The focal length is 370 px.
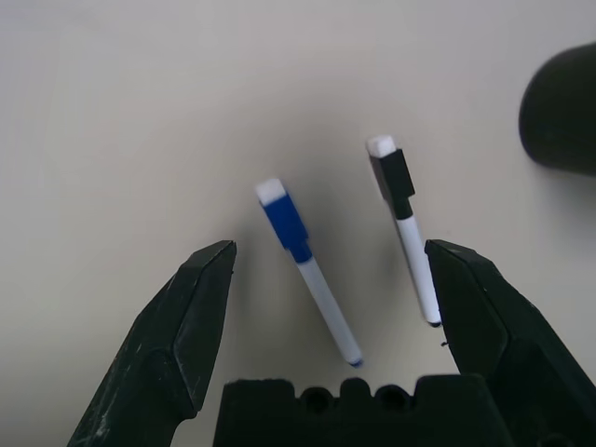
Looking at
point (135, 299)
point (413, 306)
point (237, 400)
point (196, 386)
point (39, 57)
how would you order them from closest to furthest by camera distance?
point (237, 400)
point (196, 386)
point (39, 57)
point (135, 299)
point (413, 306)

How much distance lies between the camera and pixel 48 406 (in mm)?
169

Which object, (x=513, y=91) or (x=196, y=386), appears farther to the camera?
(x=513, y=91)

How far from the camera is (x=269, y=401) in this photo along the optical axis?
60 mm

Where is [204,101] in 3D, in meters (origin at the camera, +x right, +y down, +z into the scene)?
(-0.036, -0.049, 0.148)

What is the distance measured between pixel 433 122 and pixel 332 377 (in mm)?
146

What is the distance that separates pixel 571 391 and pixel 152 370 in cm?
8.0

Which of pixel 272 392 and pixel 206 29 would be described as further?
pixel 206 29

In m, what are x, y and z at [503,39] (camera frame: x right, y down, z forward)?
(0.099, -0.087, 0.173)

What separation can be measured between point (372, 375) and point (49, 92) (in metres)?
0.21

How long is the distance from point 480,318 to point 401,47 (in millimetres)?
125

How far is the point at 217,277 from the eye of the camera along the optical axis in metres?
0.11

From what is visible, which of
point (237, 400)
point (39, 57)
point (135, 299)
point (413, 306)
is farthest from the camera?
point (413, 306)

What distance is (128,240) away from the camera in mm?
156

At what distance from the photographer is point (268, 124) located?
157mm

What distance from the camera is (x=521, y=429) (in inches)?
3.00

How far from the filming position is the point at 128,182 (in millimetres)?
149

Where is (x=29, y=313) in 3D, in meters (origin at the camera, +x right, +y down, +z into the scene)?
(-0.113, 0.039, 0.155)

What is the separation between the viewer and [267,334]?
0.615 ft

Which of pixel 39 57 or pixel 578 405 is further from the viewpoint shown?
pixel 39 57

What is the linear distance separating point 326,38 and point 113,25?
3.24 inches

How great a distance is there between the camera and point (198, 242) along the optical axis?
164 millimetres
